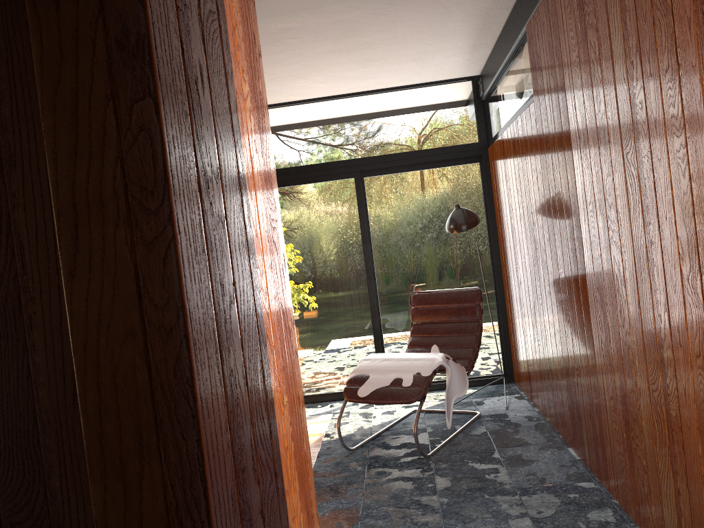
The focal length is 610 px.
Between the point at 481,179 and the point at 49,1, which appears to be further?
the point at 481,179

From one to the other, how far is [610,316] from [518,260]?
184cm

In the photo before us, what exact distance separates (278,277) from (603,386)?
1969 millimetres

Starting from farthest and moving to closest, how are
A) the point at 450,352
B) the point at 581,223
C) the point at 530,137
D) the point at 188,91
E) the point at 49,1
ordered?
the point at 450,352 → the point at 530,137 → the point at 581,223 → the point at 188,91 → the point at 49,1

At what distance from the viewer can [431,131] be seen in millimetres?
5105

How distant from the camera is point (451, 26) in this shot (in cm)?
381

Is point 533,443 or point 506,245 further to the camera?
point 506,245

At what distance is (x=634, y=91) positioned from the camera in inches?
80.1

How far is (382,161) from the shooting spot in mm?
5117

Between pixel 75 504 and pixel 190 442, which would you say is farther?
pixel 75 504

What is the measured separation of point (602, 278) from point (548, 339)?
1.20 metres

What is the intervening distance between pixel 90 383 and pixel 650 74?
6.08 feet

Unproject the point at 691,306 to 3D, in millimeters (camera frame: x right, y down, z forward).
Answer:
(1009, 126, 1812)

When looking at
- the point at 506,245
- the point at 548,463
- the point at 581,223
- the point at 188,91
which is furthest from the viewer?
the point at 506,245

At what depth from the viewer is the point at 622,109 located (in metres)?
2.15

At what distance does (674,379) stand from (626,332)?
396 millimetres

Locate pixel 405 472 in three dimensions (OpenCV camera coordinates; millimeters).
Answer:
(297, 1162, 3396)

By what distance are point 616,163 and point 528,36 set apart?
4.48 ft

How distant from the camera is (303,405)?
4.86 ft

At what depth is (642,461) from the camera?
7.77 feet

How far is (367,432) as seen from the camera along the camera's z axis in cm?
423

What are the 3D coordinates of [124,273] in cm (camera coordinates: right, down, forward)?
(-28, 1, 75)

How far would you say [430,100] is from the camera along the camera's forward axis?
5095mm
